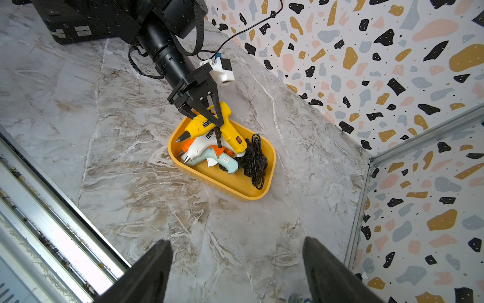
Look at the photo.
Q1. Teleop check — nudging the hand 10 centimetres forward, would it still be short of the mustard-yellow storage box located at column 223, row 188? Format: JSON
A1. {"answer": true}

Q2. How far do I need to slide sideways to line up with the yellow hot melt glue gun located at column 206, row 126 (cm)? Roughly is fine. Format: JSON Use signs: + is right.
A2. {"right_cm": -7}

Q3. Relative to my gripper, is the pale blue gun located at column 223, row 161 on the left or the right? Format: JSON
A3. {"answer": "left"}

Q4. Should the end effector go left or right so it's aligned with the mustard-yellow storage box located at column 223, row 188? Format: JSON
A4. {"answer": "left"}

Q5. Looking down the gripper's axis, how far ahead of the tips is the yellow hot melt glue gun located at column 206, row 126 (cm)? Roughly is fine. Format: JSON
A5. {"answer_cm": 26}

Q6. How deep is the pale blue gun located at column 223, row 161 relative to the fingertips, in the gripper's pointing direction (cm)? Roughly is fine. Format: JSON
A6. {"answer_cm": 28}

